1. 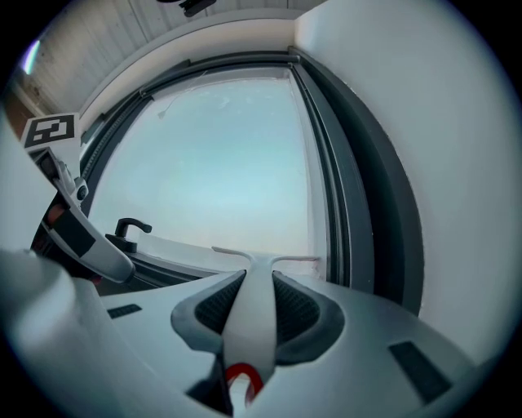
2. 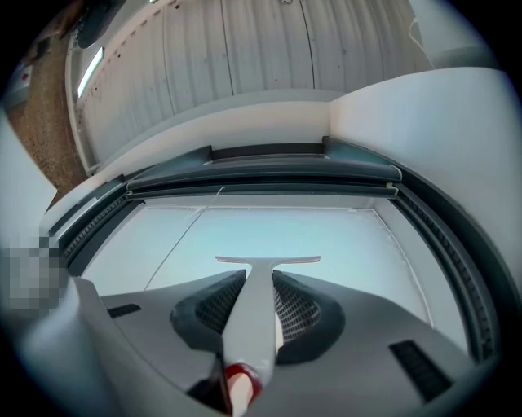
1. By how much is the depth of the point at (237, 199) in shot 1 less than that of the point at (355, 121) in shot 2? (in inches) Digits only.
7.3
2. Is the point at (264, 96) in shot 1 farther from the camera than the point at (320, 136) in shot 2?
no
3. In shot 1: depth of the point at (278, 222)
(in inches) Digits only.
7.3
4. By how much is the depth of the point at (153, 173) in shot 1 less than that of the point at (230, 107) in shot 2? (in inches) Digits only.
22.7
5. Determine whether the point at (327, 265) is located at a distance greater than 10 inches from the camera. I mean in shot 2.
no
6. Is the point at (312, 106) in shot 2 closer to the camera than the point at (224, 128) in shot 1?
no
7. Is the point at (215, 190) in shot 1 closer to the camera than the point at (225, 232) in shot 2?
yes
